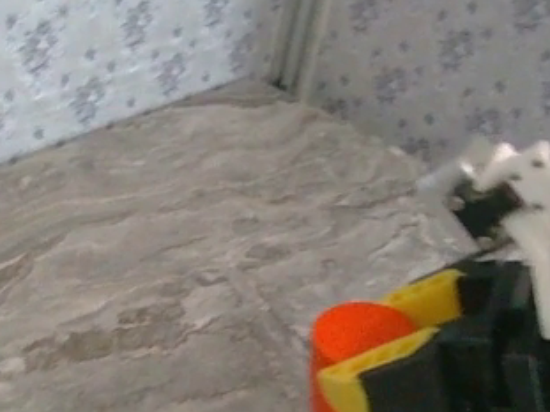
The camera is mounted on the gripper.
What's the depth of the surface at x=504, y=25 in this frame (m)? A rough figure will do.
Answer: 0.73 m
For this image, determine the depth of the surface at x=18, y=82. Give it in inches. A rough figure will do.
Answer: 23 in
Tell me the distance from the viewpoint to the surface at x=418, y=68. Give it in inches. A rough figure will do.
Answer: 32 in
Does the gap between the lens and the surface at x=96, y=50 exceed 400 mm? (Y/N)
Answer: Y
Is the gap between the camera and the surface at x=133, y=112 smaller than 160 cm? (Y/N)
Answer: Y
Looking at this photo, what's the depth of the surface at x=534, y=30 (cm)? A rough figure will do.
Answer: 72 cm
